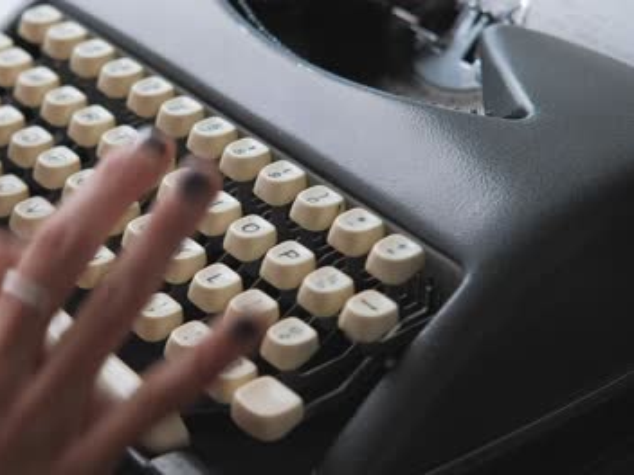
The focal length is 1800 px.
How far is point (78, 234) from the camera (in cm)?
38.5
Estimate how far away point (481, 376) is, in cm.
43.5
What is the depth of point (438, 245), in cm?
45.3
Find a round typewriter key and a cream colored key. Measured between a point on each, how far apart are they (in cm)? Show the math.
Round typewriter key: at (368, 317), depth ≈ 44.0 cm
Cream colored key: at (267, 409), depth ≈ 43.3 cm
Offset across the image ≈ 3.3 cm
Depth offset = 44.0 - 43.3 = 0.7 cm
Straight-line distance = sqrt(offset across the image^2 + depth offset^2) = sqrt(3.3^2 + 0.7^2) = 3.4 cm
